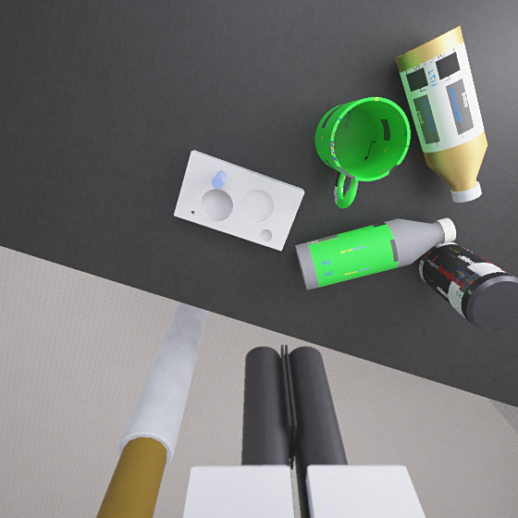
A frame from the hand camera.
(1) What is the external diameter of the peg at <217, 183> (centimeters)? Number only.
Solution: 1.2
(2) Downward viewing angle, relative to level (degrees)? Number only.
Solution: 69
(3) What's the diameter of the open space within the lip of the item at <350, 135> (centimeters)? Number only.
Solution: 7.1
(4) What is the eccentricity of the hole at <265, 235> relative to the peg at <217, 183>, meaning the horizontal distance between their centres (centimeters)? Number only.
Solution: 9.1
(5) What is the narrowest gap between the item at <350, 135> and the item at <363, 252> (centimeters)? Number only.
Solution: 4.1
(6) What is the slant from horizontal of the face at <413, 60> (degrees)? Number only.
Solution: 53
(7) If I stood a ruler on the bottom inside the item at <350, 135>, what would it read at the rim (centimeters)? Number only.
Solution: 8.6
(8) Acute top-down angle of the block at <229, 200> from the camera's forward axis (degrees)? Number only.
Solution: 68
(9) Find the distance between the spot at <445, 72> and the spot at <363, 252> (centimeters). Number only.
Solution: 19.9
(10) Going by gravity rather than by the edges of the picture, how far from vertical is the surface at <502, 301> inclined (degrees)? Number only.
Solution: 90
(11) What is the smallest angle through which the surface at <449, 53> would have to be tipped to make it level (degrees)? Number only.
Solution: 6
